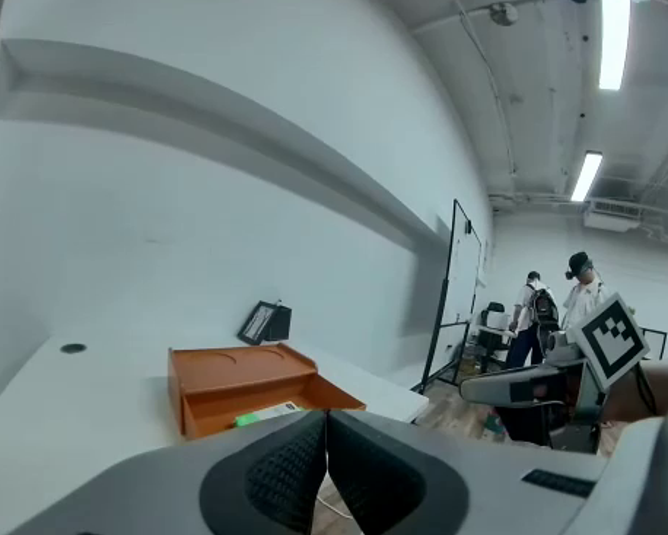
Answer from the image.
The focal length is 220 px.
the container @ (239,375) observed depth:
0.32 m.
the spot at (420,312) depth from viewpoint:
1.96 m.
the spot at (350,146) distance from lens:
0.91 m.
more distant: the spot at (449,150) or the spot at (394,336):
The spot at (449,150).
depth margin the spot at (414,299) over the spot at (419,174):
0.42 m.
